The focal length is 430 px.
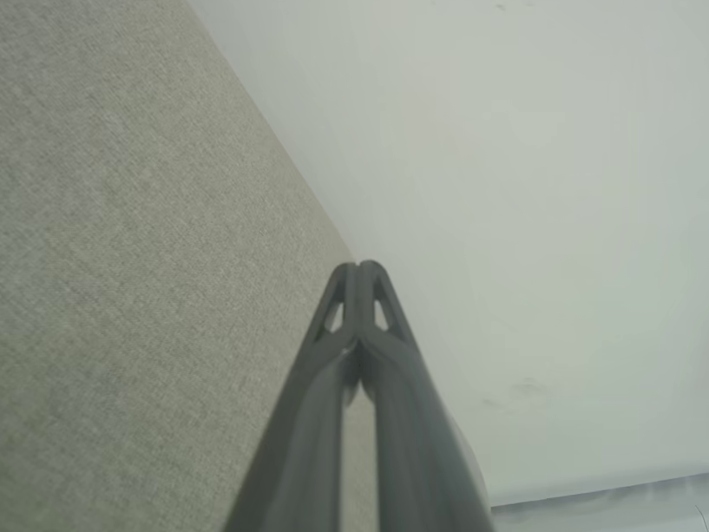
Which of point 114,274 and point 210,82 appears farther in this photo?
point 210,82

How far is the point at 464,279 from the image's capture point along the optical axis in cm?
71.1

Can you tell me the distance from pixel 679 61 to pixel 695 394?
28.11 inches

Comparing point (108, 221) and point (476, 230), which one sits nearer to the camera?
point (108, 221)

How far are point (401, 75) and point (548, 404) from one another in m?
0.75

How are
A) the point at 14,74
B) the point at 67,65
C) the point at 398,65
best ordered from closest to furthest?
1. the point at 14,74
2. the point at 67,65
3. the point at 398,65

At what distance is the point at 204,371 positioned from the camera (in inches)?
8.34

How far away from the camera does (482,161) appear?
0.58 meters

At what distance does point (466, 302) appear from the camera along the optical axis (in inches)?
29.26

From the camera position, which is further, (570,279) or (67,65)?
(570,279)

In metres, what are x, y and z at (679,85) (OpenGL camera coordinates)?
(0.407, 0.225, -0.488)

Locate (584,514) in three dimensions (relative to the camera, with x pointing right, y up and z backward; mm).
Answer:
(625, -676, -1139)

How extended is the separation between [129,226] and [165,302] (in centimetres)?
3.8

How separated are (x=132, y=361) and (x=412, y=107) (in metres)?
0.47

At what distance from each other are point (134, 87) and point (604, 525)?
1.40 m

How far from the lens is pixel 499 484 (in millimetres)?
1144

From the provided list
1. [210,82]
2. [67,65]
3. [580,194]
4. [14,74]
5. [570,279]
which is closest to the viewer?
[14,74]

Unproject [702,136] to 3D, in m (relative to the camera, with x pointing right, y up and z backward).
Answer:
(0.465, 0.172, -0.524)

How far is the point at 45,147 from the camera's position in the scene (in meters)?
0.17

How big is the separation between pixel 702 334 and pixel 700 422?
0.30m

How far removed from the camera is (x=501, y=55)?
0.49 m

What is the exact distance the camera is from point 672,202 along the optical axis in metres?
0.59

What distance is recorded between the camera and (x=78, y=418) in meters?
0.16
